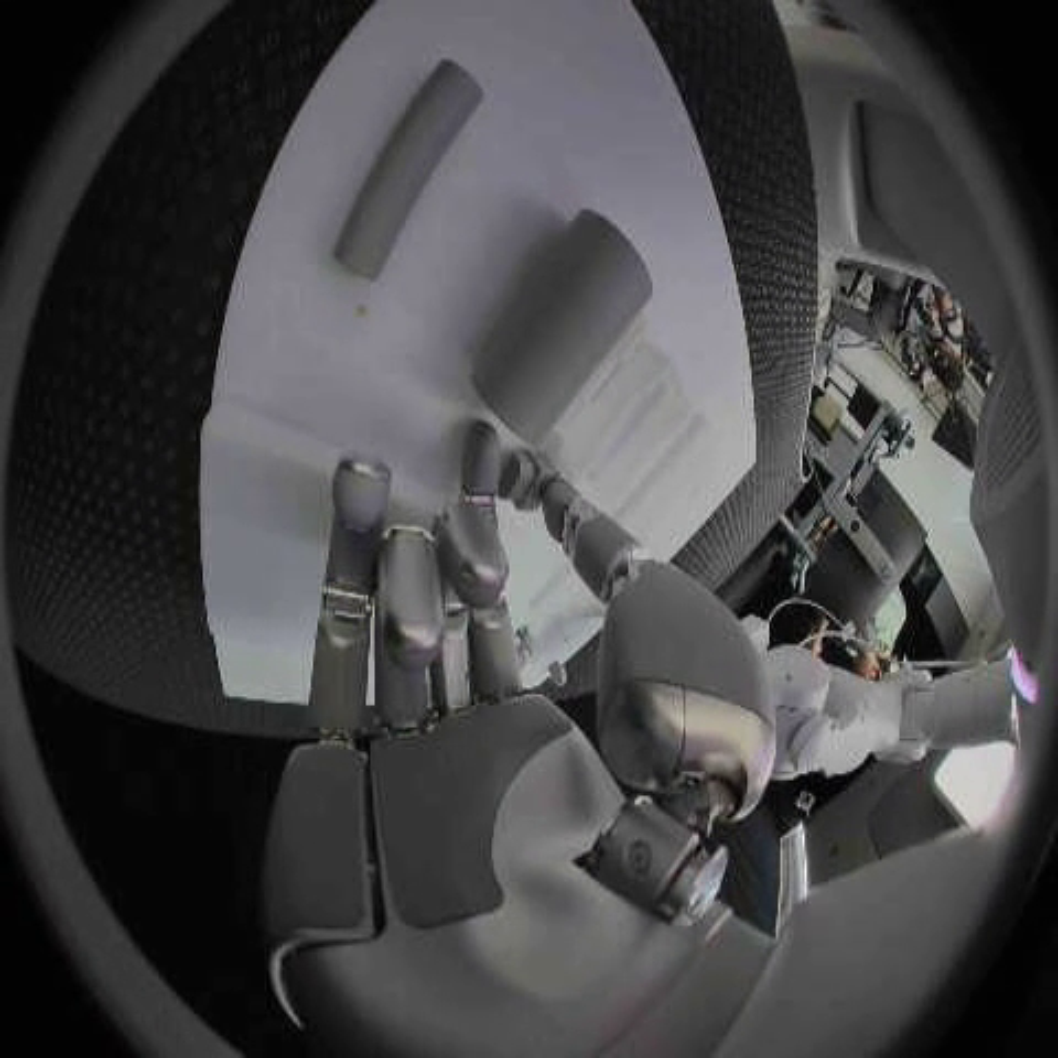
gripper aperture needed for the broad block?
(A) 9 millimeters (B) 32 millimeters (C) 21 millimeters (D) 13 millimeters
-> B
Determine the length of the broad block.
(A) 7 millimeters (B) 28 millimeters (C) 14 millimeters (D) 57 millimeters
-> D
